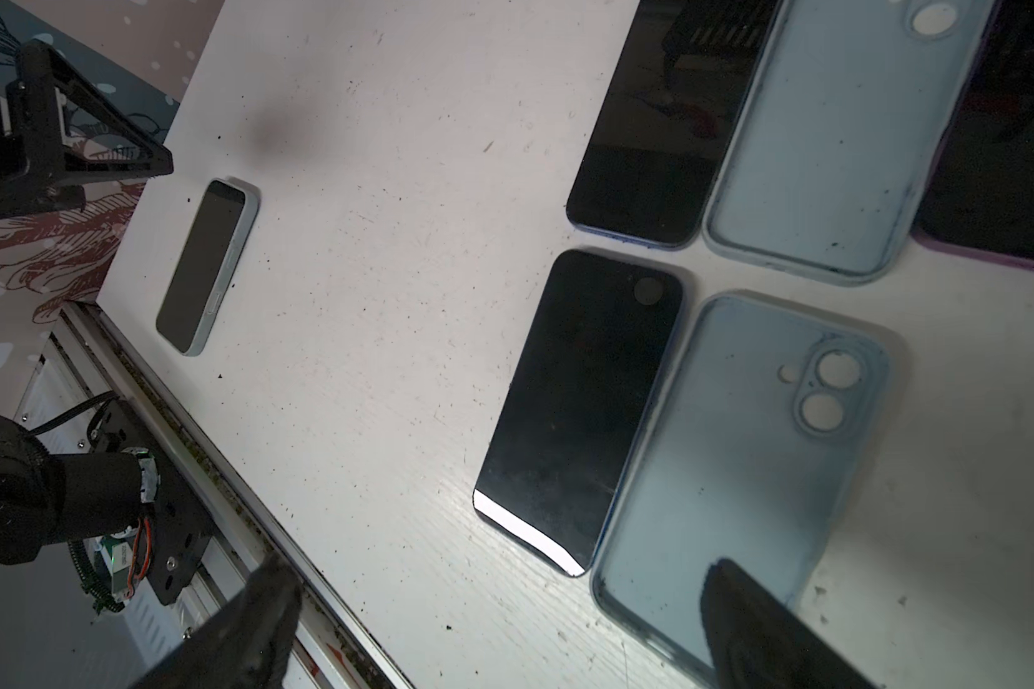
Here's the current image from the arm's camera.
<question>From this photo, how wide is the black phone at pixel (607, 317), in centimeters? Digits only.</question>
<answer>7.0</answer>
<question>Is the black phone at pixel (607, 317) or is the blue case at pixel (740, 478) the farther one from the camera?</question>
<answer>black phone</answer>
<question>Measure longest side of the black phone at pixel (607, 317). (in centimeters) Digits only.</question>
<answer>14.4</answer>
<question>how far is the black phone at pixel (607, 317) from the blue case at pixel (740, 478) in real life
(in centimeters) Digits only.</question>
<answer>9.0</answer>
